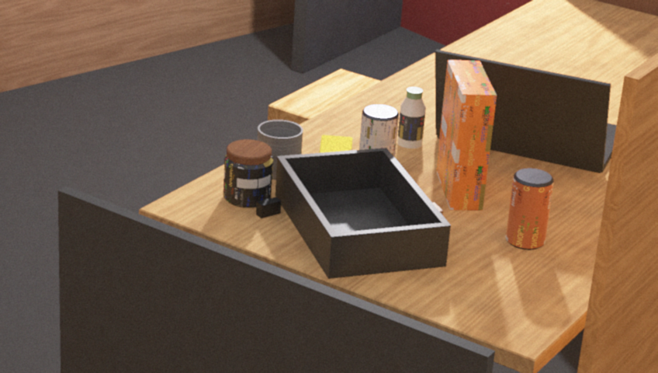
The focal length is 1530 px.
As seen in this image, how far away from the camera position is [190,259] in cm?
228.8

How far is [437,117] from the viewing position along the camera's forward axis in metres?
2.89

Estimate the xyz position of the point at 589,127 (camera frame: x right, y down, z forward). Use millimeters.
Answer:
(470, -106, 2766)

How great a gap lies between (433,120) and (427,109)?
0.05m

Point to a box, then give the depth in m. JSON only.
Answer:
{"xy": [465, 134], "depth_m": 2.590}

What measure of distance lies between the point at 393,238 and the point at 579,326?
31.8cm

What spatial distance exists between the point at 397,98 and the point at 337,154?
47.6cm

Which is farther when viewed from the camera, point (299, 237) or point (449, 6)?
point (449, 6)

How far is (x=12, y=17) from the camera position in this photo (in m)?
5.15

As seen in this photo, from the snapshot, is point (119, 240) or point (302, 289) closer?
point (302, 289)

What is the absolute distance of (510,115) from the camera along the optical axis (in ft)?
9.24

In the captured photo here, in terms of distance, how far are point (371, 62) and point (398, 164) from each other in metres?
3.10

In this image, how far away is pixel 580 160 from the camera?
2.83 m

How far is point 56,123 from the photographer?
16.484 ft

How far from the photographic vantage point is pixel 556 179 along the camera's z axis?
2794mm

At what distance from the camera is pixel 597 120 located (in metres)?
2.75

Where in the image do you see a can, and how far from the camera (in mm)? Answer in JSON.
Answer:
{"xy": [529, 209], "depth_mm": 2500}

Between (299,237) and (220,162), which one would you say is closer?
(299,237)

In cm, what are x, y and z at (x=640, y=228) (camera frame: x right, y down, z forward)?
(44.0, 5.9, 216.5)
